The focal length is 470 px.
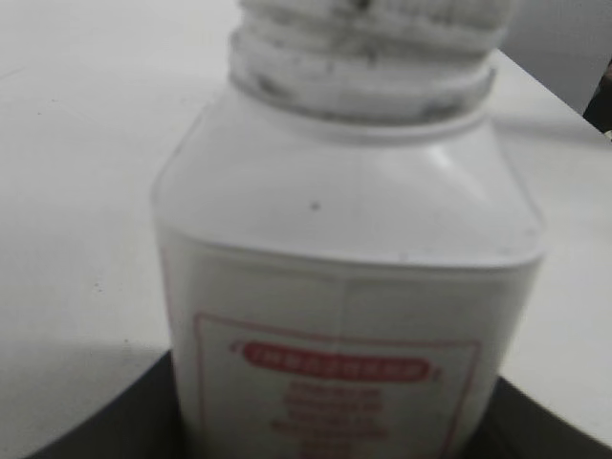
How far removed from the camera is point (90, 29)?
1.332 ft

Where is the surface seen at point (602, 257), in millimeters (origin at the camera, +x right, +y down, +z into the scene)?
(150, 22, 240)

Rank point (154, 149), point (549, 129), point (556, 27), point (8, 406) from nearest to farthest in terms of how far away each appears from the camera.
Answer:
point (8, 406), point (154, 149), point (549, 129), point (556, 27)

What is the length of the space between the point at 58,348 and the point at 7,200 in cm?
8.9

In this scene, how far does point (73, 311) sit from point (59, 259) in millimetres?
28

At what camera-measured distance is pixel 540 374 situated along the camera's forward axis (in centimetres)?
16.9

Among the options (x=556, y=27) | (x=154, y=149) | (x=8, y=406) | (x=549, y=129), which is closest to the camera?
(x=8, y=406)

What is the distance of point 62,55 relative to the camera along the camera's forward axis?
1.135 feet

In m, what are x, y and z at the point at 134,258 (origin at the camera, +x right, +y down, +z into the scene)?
(-0.067, 0.017, 0.183)

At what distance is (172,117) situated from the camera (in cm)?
29.2

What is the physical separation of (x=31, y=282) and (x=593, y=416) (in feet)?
0.64

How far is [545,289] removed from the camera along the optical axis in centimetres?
21.0

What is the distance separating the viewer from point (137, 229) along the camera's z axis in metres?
0.20

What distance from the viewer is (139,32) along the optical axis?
1.363 ft

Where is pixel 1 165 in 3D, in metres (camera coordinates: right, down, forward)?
(-0.142, -0.022, 0.222)

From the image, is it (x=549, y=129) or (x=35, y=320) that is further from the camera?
(x=549, y=129)

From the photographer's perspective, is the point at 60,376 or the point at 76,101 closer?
the point at 60,376

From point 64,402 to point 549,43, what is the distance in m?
0.76

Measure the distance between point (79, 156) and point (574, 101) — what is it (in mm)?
763

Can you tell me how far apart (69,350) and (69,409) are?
0.02 meters

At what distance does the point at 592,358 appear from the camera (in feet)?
0.59

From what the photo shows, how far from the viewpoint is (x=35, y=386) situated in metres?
0.13
